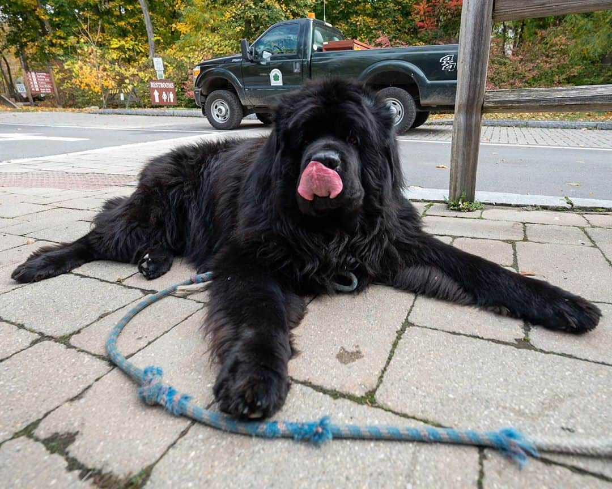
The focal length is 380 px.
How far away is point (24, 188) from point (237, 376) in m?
4.69

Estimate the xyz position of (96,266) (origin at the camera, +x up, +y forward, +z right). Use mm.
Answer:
(-142, 2408, -1325)

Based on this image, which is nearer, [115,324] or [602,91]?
[115,324]

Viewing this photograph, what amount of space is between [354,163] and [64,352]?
147 cm

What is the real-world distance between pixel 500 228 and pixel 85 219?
11.2 feet

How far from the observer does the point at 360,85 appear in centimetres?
203

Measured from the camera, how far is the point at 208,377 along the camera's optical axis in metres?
1.36

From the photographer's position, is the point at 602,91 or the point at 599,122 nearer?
the point at 602,91

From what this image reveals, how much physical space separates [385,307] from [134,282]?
56.2 inches

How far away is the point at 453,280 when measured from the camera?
1924 millimetres

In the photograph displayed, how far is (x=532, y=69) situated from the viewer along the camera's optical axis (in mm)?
12766

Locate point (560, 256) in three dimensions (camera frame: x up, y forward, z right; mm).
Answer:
(-76, 2361, 1578)

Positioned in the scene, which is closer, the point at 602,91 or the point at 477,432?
the point at 477,432

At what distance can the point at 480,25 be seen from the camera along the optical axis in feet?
9.77

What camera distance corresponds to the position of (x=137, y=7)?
23.8 meters

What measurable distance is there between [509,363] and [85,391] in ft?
4.95

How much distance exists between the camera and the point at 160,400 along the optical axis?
1210 millimetres

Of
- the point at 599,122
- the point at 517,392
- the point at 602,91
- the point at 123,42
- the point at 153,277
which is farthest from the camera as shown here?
the point at 123,42

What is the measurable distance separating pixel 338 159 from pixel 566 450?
4.15ft

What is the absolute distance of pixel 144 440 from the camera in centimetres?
110

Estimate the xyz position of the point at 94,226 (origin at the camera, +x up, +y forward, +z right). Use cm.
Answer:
(14, 288, -160)

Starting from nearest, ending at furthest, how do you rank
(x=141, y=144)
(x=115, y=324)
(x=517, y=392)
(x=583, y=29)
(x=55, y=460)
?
(x=55, y=460)
(x=517, y=392)
(x=115, y=324)
(x=141, y=144)
(x=583, y=29)

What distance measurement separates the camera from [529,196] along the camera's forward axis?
368 centimetres
